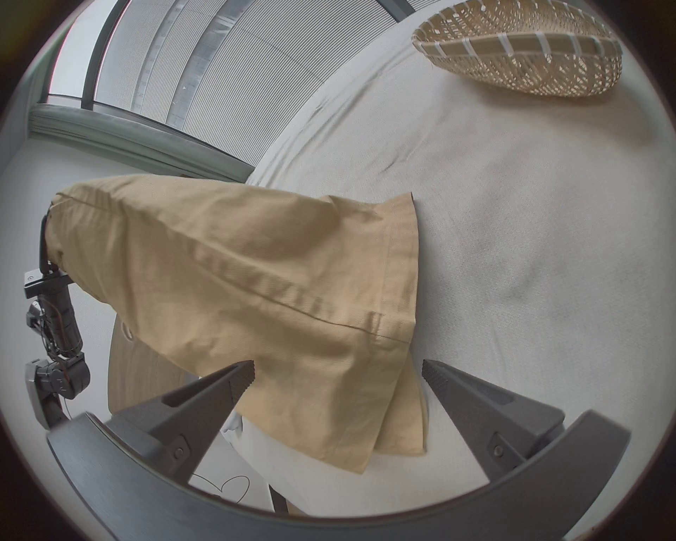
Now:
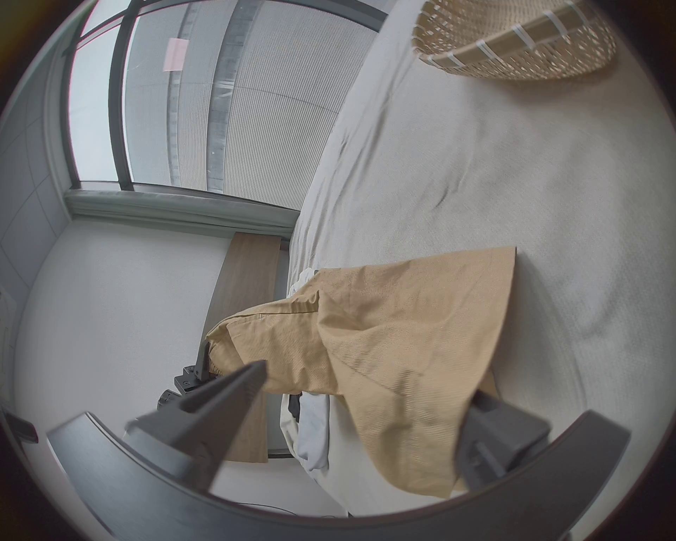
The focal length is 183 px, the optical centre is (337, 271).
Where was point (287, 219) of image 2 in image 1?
[240, 173]
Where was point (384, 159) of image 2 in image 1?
[350, 127]
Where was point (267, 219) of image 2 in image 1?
[219, 168]
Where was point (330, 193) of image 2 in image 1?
[290, 152]
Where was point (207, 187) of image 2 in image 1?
[166, 122]
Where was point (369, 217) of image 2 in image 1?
[319, 176]
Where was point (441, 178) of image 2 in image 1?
[394, 149]
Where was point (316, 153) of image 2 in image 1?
[289, 114]
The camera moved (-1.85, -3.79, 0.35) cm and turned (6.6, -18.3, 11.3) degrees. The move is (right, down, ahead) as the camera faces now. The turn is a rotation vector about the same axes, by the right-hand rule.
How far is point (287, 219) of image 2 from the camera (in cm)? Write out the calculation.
In image 1: (240, 173)
Lens distortion: too large to triangulate
Depth by eye: about 135.9 cm
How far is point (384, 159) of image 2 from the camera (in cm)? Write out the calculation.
In image 1: (350, 127)
Lens distortion: too large to triangulate
Depth by eye: about 29.8 cm
